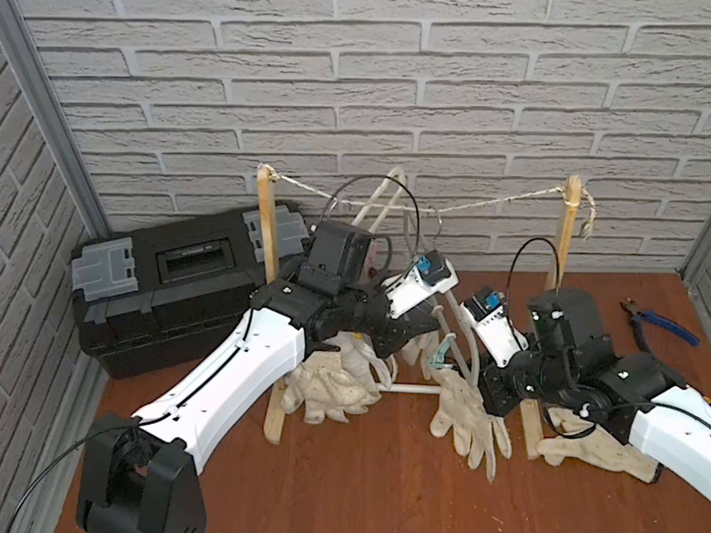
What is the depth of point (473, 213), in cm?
116.9
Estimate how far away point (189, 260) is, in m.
1.01
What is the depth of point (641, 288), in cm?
121.5
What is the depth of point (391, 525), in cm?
89.8
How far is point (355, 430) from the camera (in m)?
0.99
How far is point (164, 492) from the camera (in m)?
0.46
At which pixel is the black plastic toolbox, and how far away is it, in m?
(160, 302), 0.950 m
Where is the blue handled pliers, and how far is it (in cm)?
(637, 316), 114.0 cm
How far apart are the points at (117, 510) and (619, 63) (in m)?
0.93
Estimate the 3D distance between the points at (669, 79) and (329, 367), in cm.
70.8
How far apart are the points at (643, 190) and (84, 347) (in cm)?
102.5
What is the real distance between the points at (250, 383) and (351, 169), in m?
0.64
